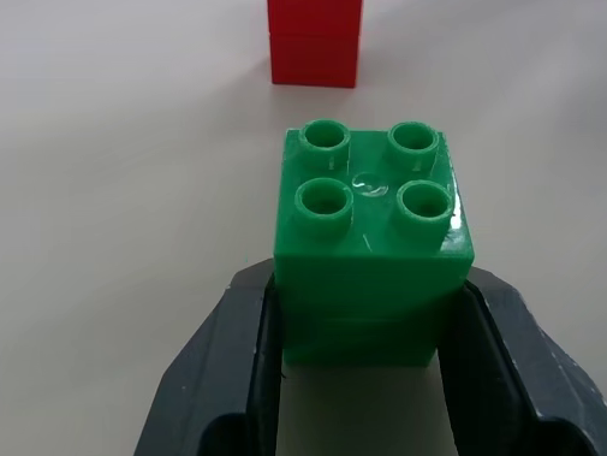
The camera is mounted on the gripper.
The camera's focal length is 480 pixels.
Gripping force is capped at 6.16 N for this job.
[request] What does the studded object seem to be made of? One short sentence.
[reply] It seems to be made of shiny plastic.
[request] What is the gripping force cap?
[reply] 6.16 N
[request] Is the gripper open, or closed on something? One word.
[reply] Closed
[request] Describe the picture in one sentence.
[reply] A green toy brick with four round studs sits between two dark gripper fingers above a pale surface, with a red block beyond it.
[request] Please tell me whether the red cube at (314, 19) or the green cube at (372, 243) is farther from the camera.
[reply] The red cube
